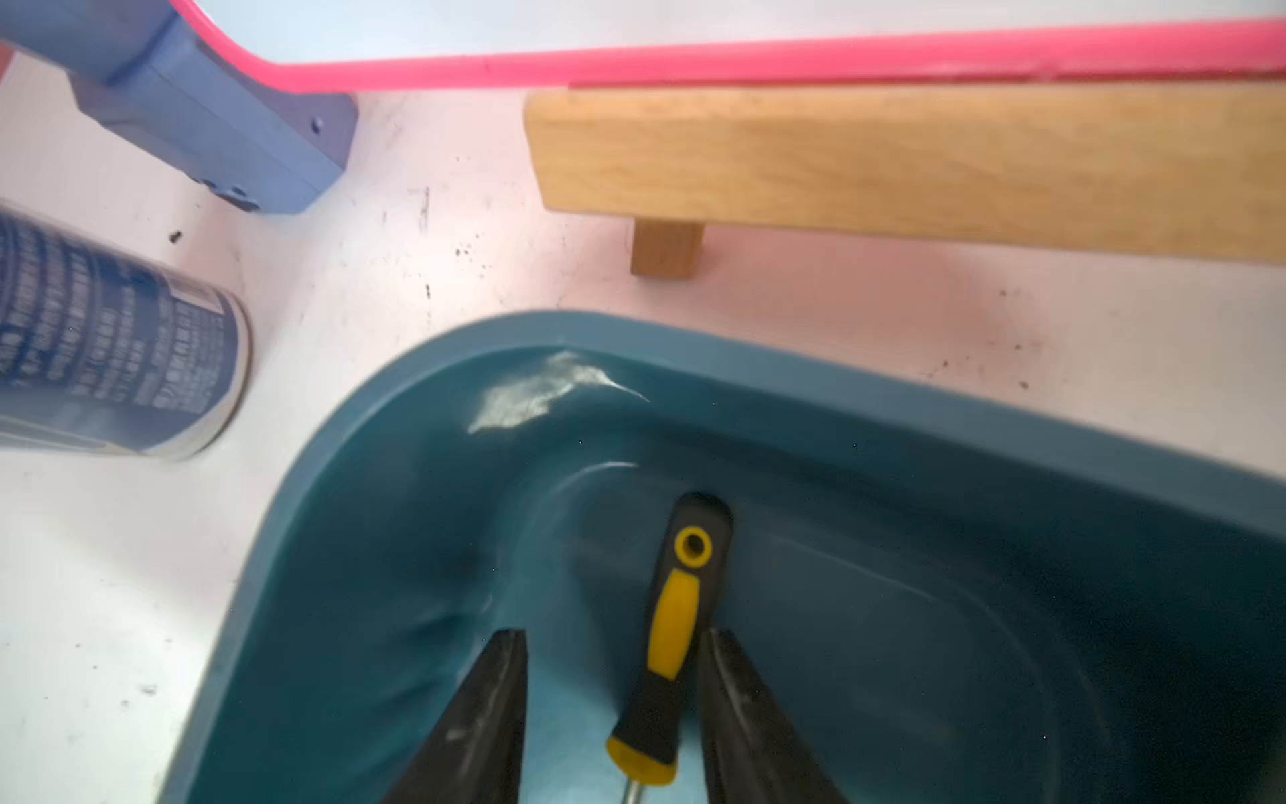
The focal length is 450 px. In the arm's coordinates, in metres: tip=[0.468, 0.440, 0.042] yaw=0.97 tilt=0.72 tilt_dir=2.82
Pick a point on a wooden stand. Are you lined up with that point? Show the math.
Wooden stand: at (904, 167)
Going straight down, the gripper lands at: (640, 642)
Gap right in the picture ≈ 0.051 m
Gap up in the picture ≈ 0.077 m
Picture right, in the arm's axes = (cos(yaw), sin(yaw)) = (cos(0.97), sin(0.97)) = (0.565, 0.825)
Picture up, in the arm's axes = (-sin(yaw), cos(yaw)) = (-0.825, 0.565)
Move = gap right · picture right + gap up · picture up = 0.051 · (0.565, 0.825) + 0.077 · (-0.825, 0.565) = (-0.035, 0.086) m
New position = tip + move = (0.468, 0.440) + (-0.035, 0.086) = (0.433, 0.526) m
Distance to move = √((-0.035)² + 0.086²) = 0.093 m
Lined up (within 0.02 m)? 0.093 ≥ 0.02, so no
